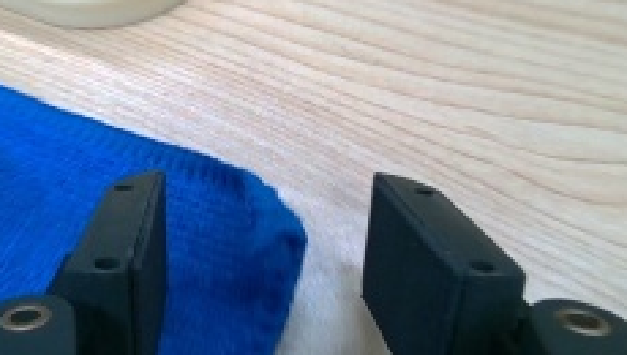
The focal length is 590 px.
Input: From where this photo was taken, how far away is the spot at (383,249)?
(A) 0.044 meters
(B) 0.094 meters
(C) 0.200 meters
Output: (B)
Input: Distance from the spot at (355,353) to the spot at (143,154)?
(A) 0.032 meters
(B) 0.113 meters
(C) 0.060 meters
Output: (C)
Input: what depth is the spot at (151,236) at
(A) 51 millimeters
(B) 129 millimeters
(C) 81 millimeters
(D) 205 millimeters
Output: (C)
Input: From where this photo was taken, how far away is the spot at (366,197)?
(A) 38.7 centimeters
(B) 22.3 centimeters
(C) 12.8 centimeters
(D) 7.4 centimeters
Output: (C)
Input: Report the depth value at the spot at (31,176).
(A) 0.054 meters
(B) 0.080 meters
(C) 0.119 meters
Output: (C)
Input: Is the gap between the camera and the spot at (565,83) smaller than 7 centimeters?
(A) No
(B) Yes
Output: (A)
